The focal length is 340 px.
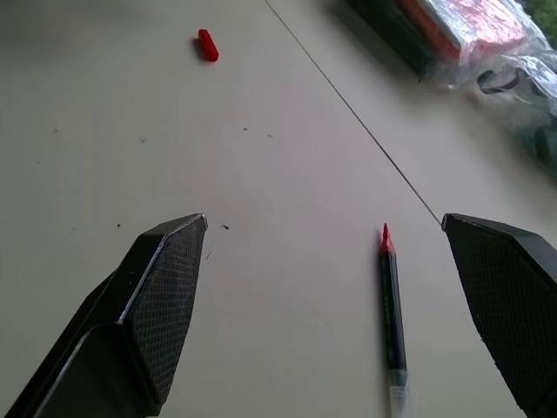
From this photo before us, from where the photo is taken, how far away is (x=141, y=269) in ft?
0.217

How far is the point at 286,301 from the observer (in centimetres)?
22.2

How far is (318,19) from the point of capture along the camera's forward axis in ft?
1.432

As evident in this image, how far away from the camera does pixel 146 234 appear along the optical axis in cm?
7.8

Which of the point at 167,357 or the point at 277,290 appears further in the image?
the point at 277,290

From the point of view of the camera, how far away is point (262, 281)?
22.4cm

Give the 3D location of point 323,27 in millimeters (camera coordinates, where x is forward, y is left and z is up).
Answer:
(429, -62, 228)

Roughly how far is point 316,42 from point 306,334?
338 mm

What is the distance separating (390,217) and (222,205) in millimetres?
148

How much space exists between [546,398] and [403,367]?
0.173 m

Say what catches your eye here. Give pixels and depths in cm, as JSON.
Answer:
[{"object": "marker", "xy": [392, 313], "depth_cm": 23.7}]

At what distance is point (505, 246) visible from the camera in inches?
2.91

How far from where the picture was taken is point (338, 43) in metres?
0.423

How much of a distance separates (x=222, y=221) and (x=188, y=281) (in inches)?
5.92

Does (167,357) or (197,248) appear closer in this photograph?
(167,357)

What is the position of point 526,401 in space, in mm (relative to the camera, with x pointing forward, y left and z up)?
(68, -51, -39)

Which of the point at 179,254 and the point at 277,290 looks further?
the point at 277,290

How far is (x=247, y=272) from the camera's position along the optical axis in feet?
0.735
